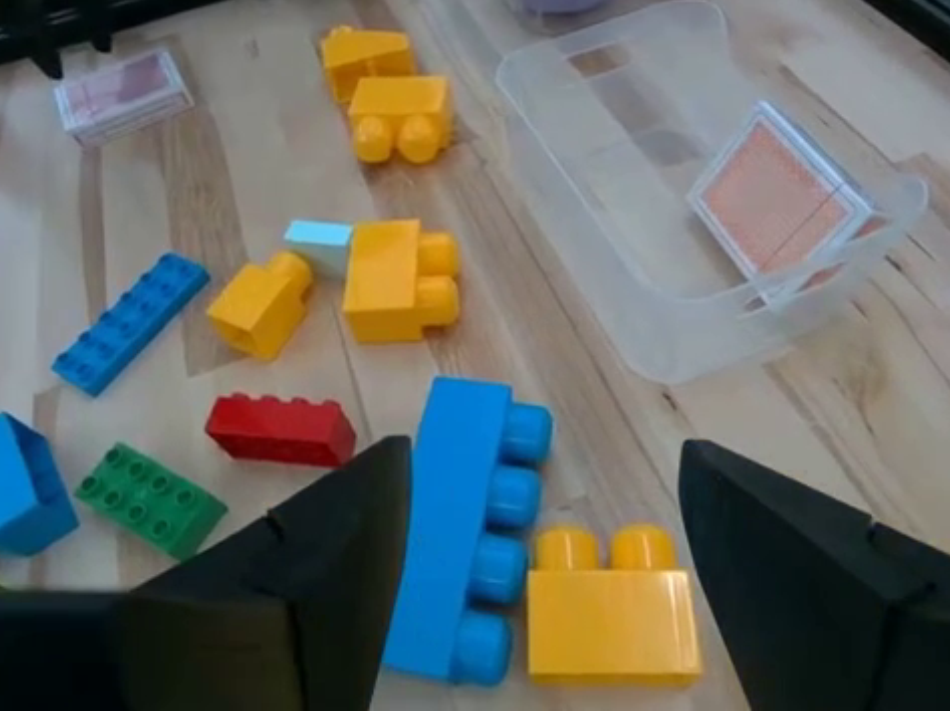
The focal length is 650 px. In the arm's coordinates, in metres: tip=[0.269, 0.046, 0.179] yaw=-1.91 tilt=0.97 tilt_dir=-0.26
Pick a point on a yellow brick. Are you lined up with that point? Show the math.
Yellow brick: pixel (603, 611)
Where the gripper would land, going straight down: (564, 651)
Gap right in the image ≈ 0.016 m
Gap up in the image ≈ 0.014 m
Image right, in the arm's axes = (cos(yaw), sin(yaw)) = (cos(-1.91), sin(-1.91)) = (-0.333, -0.943)
Image up, in the arm's axes = (-sin(yaw), cos(yaw)) = (0.943, -0.333)
Move = gap right × image right + gap up × image up = 0.016 × (-0.333, -0.943) + 0.014 × (0.943, -0.333) = (0.008, -0.020) m
Goal = tip + move = (0.269, 0.046) + (0.008, -0.020) = (0.277, 0.026) m
Length of the move = √(0.008² + (-0.020)²) = 0.022 m
Lined up (within 0.02 m)? 0.022 ≥ 0.02, so no
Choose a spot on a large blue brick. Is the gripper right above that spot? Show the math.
Large blue brick: pixel (460, 521)
Where the gripper would land, going straight down: (564, 651)
Gap right in the image ≈ -0.040 m
Gap up in the image ≈ 0.051 m
Image right, in the arm's axes = (cos(yaw), sin(yaw)) = (cos(-1.91), sin(-1.91)) = (-0.333, -0.943)
Image up, in the arm's axes = (-sin(yaw), cos(yaw)) = (0.943, -0.333)
Move = gap right × image right + gap up × image up = -0.040 × (-0.333, -0.943) + 0.051 × (0.943, -0.333) = (0.061, 0.021) m
Goal = tip + move = (0.269, 0.046) + (0.061, 0.021) = (0.330, 0.067) m
Length of the move = √(0.061² + 0.021²) = 0.065 m
Lined up (within 0.02 m)? 0.065 ≥ 0.02, so no
